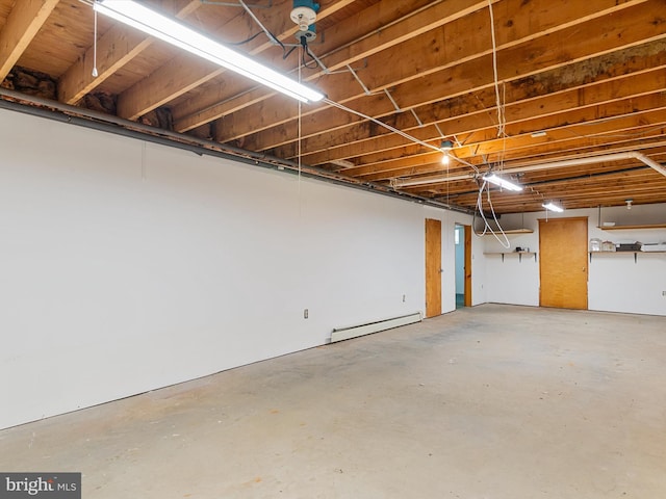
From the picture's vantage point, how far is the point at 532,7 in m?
1.89

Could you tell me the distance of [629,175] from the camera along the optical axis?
15.7 ft

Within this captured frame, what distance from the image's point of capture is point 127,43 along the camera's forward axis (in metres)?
2.09

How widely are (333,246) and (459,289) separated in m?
6.70

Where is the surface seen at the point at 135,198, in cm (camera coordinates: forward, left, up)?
(330, 175, 46)

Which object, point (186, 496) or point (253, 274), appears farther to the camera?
point (253, 274)

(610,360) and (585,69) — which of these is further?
(610,360)

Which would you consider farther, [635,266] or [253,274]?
[635,266]

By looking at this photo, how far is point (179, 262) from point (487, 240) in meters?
8.11

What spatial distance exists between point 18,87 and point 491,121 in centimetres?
375

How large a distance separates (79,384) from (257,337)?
1757mm

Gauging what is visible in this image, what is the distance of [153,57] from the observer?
2.56 metres

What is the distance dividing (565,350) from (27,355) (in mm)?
5585

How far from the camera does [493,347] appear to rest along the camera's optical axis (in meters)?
4.92

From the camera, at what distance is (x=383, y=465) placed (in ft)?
7.09

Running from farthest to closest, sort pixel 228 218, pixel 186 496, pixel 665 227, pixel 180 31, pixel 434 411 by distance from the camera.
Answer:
pixel 665 227, pixel 228 218, pixel 434 411, pixel 186 496, pixel 180 31

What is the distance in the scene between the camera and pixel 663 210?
7.48 m

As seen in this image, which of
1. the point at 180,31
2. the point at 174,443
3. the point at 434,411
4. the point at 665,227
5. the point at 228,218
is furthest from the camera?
the point at 665,227

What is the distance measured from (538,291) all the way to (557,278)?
1.69ft

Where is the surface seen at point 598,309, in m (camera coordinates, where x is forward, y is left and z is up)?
(8.09, -5.78, -1.30)

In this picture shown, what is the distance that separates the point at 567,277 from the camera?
8.45 meters

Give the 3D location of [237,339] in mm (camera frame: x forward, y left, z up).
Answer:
(4090, 1046, -989)

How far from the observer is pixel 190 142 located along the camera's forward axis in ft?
12.0
